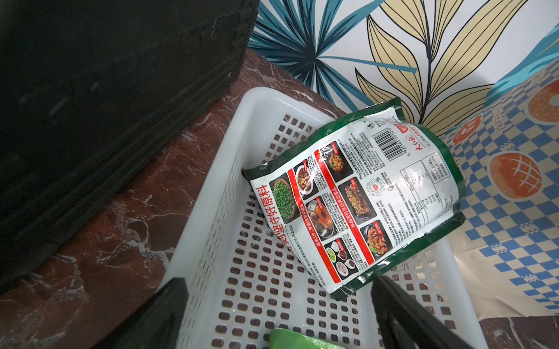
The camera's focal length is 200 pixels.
Q1. To get the white perforated basket at x=255, y=292 over to the green packet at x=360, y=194, would it have to go right or left in the image?
A1. right

Q2. Does 30 cm of forward motion undershoot the green packet, in terms of where the gripper's fingertips end up? Yes or no?
A2. no

Q3. Assuming the white perforated basket at x=255, y=292 stays put, should the green packet be carried down or up in the picture to reach it?
A3. down

